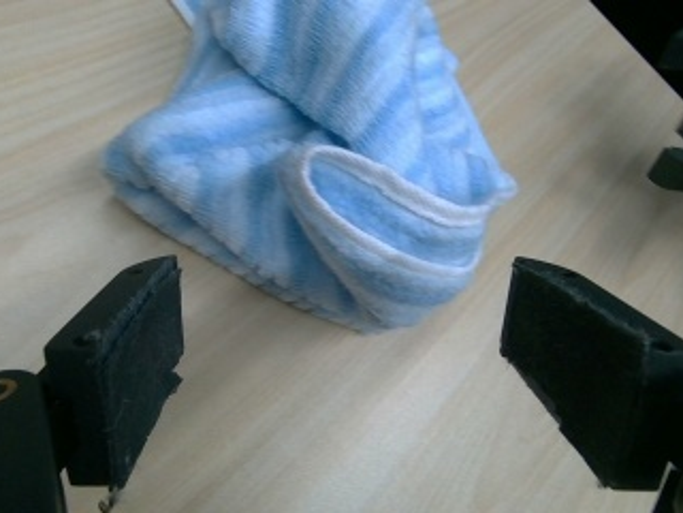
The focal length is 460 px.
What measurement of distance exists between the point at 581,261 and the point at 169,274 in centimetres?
24.2

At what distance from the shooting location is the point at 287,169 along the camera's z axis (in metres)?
0.122

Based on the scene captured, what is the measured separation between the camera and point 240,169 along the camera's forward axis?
0.156 m

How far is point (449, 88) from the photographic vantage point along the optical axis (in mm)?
226

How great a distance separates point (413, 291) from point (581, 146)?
22.4 centimetres

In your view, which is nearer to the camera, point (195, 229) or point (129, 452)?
point (129, 452)

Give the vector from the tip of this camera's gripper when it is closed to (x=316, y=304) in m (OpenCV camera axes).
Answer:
(-0.010, 0.011, 0.066)

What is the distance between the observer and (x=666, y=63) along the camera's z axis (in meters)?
0.283

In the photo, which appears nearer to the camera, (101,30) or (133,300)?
(133,300)

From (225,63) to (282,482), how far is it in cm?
15.7

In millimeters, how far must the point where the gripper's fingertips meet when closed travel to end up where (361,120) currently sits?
61

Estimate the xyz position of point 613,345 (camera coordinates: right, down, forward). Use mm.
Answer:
(42, 14, 75)

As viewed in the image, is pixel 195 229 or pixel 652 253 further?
pixel 652 253

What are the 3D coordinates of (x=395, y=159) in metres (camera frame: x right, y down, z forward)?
(0.017, -0.031, 0.148)

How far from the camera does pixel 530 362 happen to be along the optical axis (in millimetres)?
95

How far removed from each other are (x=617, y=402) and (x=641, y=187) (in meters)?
0.292

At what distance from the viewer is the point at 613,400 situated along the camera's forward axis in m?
0.075

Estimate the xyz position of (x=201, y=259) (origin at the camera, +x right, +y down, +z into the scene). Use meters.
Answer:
(-0.055, 0.001, 0.178)

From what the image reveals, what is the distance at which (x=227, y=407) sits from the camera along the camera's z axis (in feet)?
0.533

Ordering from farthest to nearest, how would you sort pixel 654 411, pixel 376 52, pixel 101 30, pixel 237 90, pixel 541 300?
pixel 101 30, pixel 237 90, pixel 376 52, pixel 541 300, pixel 654 411

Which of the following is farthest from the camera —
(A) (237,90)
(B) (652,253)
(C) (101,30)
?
(B) (652,253)

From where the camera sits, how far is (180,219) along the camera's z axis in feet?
0.540

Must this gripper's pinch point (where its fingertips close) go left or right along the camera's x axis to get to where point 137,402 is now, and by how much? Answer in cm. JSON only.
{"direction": "left", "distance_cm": 3.4}

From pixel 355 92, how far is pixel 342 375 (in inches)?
4.16

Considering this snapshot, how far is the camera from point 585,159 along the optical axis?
0.303 meters

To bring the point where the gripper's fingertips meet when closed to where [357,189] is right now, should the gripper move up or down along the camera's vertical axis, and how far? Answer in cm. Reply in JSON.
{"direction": "up", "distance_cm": 2.6}

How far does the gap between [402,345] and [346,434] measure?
0.045m
